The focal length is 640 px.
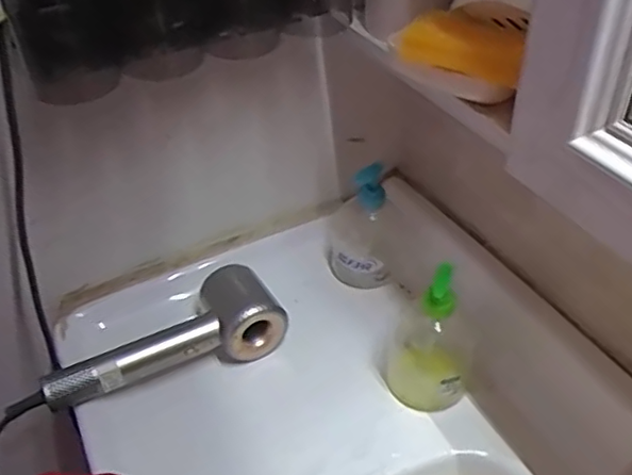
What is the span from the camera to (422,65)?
0.49m

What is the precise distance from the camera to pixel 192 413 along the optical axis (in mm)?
687

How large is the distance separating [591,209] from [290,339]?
0.38 metres

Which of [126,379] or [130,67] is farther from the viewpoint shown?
[126,379]

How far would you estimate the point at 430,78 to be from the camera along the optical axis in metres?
0.50

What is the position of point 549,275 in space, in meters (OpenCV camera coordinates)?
(0.248, 0.040, 0.681)

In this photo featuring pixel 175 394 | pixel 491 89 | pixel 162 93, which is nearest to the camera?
pixel 491 89

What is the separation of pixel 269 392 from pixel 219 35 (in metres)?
0.37

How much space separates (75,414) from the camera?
0.66 metres

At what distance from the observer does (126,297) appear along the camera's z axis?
76.5 centimetres

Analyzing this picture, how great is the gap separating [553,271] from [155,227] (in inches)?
17.67

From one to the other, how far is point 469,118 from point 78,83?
330mm

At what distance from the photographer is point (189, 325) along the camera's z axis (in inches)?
27.48

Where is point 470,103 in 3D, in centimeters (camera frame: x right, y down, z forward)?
(12.5, -10.8, 51.6)

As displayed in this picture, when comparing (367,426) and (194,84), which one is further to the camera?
(367,426)

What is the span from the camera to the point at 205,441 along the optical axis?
667 millimetres

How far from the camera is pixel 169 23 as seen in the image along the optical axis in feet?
1.99

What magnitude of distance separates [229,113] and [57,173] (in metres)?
0.18

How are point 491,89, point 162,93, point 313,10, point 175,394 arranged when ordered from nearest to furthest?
point 491,89, point 162,93, point 313,10, point 175,394

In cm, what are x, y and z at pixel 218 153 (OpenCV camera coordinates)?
(-10.6, -9.1, 69.9)

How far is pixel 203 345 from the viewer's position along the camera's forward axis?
698 mm

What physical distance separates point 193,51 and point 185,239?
265 mm

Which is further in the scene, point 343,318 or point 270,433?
point 343,318
